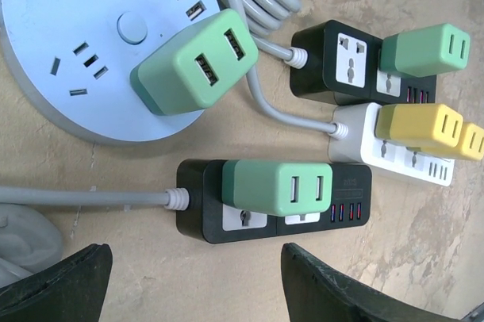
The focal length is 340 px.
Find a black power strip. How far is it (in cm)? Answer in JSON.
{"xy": [201, 222], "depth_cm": 19.0}
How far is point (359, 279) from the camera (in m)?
0.326
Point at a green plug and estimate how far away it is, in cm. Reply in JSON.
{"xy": [275, 188], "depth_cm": 15.8}
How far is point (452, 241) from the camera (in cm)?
42.7
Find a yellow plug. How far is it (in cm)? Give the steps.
Position in the image: (413, 124)
Opposite edges: (419, 104), (419, 146)
Apparent size = 146 - 104 = 42 px
Real size: about 3.0 cm
Distance from the camera = focal length * real size / apparent size = 340 * 3.0 / 42 = 24.3 cm
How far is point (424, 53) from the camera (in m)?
0.232
